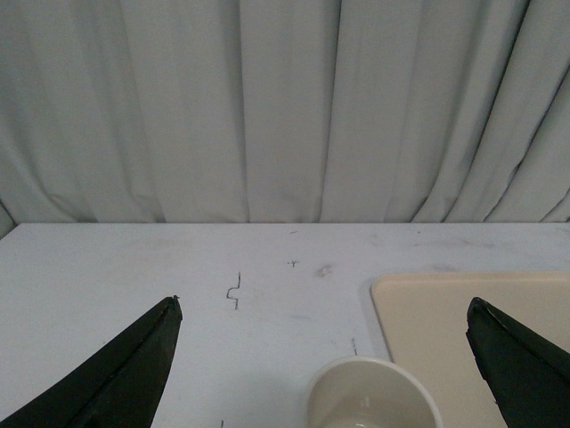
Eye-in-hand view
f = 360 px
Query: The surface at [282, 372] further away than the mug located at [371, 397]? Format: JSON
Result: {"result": true}
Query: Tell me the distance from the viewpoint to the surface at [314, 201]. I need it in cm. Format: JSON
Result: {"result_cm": 57.9}
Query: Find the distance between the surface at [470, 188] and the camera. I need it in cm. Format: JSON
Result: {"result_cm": 55.6}
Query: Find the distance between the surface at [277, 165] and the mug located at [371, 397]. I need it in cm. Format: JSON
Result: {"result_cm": 33.8}
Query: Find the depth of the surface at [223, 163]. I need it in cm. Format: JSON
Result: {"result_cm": 53.4}
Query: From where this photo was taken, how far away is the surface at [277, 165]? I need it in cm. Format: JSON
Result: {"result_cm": 53.2}
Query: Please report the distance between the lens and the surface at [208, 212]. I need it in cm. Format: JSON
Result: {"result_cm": 59.2}
